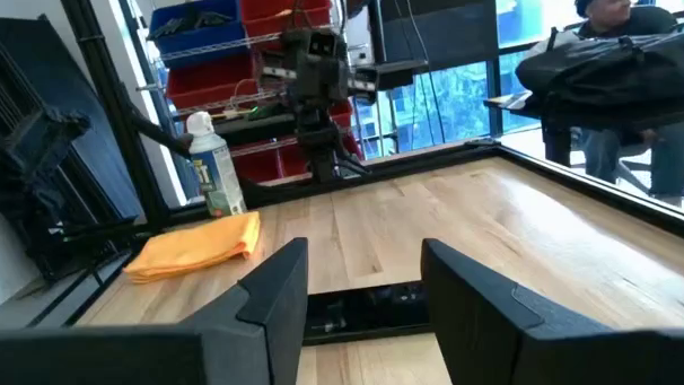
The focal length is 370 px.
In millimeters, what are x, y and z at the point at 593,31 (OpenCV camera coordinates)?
(952, -612, 1388)

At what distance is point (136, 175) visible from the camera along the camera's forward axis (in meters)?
0.71

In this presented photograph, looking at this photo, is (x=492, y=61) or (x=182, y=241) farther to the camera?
(x=492, y=61)

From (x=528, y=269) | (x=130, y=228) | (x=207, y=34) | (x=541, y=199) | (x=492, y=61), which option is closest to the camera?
(x=528, y=269)

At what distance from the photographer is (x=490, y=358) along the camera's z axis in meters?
0.07

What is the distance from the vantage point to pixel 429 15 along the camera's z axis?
3341 mm

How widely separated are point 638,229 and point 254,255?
0.50 meters

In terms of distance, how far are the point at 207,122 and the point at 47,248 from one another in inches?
108.13

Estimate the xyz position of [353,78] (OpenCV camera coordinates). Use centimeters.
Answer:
(1.9, -18.1, 58.4)

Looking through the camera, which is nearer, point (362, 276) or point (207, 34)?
point (362, 276)

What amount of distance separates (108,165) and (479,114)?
131.36 inches

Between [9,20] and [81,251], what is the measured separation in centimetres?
271.9

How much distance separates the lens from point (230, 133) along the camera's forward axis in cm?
110.9

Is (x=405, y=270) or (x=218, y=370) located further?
(x=405, y=270)

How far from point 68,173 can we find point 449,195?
279.7cm

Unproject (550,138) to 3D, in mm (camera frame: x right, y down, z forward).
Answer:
(719, -187, 1269)

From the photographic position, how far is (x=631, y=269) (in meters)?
0.37

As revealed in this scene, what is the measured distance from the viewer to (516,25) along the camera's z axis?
137.22 inches

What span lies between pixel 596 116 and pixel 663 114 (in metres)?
0.15

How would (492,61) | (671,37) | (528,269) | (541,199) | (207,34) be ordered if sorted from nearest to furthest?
1. (528,269)
2. (541,199)
3. (671,37)
4. (207,34)
5. (492,61)

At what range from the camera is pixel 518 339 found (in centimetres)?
6.1

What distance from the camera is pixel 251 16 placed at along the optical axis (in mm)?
2449

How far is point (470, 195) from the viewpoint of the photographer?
0.62 m
